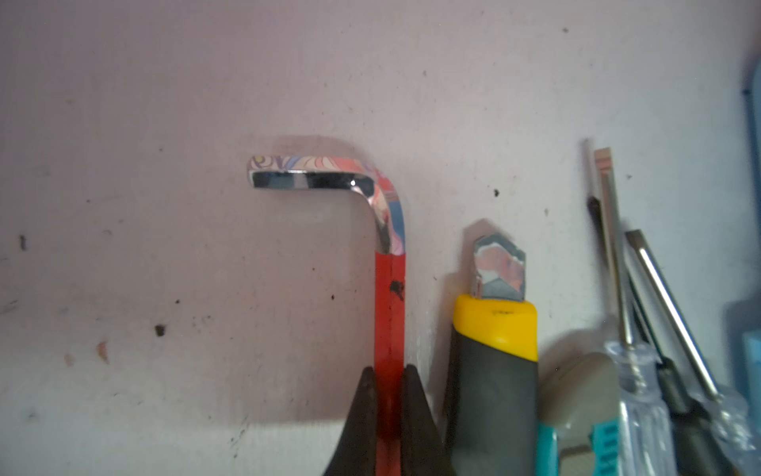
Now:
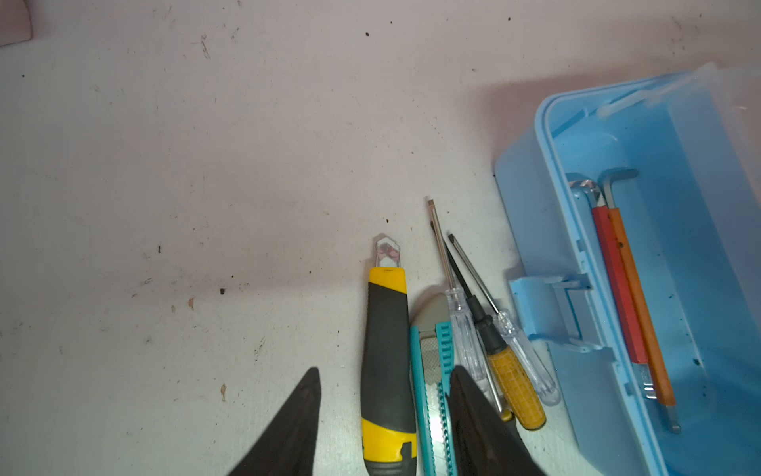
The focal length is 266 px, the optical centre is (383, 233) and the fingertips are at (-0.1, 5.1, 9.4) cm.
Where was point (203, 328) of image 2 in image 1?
[132, 397]
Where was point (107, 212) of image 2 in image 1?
out of view
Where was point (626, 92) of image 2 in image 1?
out of view
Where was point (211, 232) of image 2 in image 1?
[126, 208]
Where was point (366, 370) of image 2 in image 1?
out of view
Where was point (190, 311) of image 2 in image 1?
[102, 365]
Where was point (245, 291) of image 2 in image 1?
[205, 332]
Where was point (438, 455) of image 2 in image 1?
out of view
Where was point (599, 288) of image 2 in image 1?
out of view
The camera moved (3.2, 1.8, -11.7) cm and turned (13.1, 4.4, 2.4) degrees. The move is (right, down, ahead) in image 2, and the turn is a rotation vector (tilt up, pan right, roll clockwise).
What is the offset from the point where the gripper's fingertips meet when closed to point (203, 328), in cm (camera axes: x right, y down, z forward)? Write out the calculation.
Same point in image 1: (132, 397)
Lens distortion: small
Without the rotation = (132, 397) rotated by (-13.1, -4.4, -2.4) degrees = (38, 535)
Disparity in y = 535 - 328 = 207 px
Pixels from centre = 535 - 233 = 302 px
Depth = (focal length * move down - pixels from centre * move ahead) / disparity = (266 * 1.8 - 302 * (-11.7)) / 207 = (478.8 - (-3533.4)) / 207 = 4012.2 / 207 = 19.4 cm
Right of the camera: about -13.1 cm
Down from the camera: about 6.4 cm
From the fingertips = (right, down, depth) - fingertips = (-13.1, 6.4, 19.4) - (-0.1, 5.1, 9.4) = (-13.0, 1.3, 10.0) cm
Between the fingers? no
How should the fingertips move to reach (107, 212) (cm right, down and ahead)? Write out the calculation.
Same point in image 1: out of view, so can't triangulate
Depth by eye: about 19.9 cm
Right of the camera = (x - centre x) * depth / focal length = (107 - 383) * 19.9 / 266 = -20.6 cm
Down from the camera = (y - centre y) * depth / focal length = (212 - 233) * 19.9 / 266 = -1.6 cm
From the fingertips = (right, down, depth) - fingertips = (-20.6, -1.6, 19.9) - (-0.1, 5.1, 9.4) = (-20.5, -6.7, 10.5) cm
Between the fingers? no
